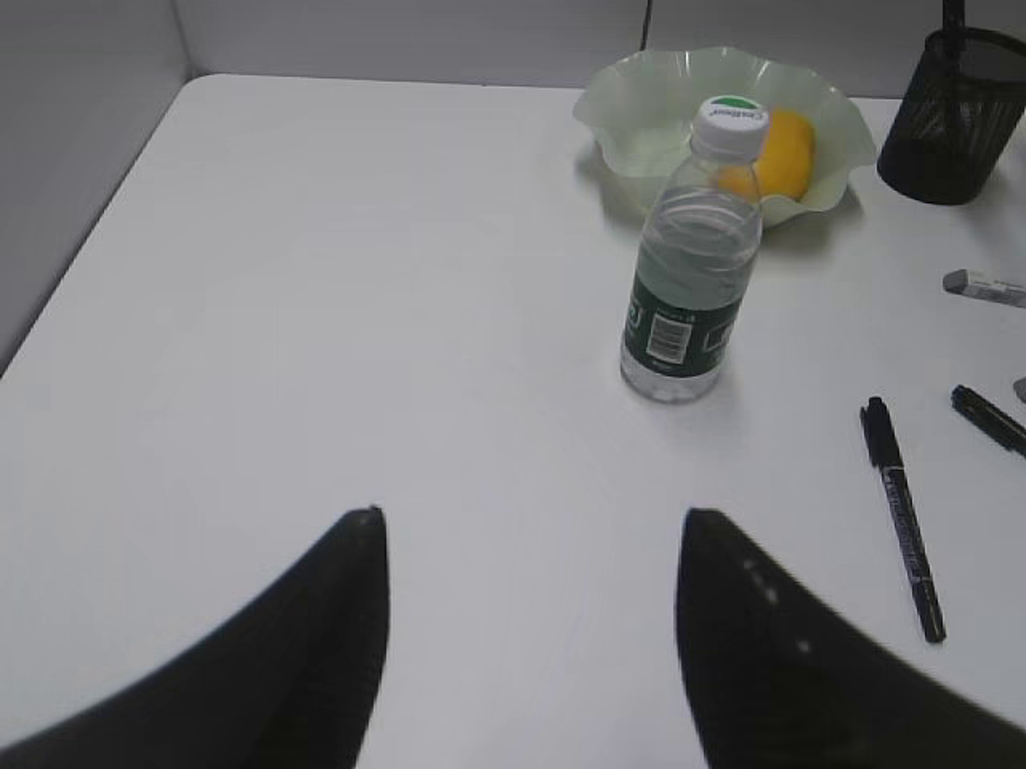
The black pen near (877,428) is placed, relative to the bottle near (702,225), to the right in this shot.
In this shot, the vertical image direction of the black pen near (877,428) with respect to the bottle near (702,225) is down.
